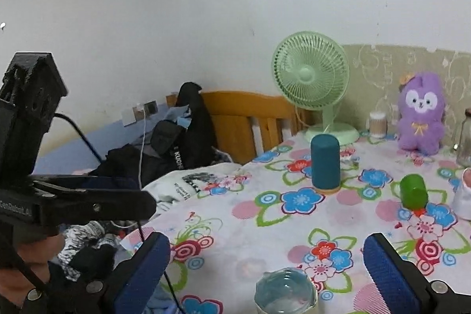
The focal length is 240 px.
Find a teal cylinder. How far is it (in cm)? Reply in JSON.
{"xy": [325, 164], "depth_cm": 44.9}
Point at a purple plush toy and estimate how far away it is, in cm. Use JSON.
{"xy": [422, 113], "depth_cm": 53.2}
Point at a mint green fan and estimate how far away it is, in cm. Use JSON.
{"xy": [310, 75], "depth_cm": 57.6}
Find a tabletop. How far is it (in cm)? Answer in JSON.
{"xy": [252, 221], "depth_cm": 42.9}
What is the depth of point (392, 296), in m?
0.08
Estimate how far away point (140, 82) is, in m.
1.31
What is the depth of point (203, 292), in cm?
29.5
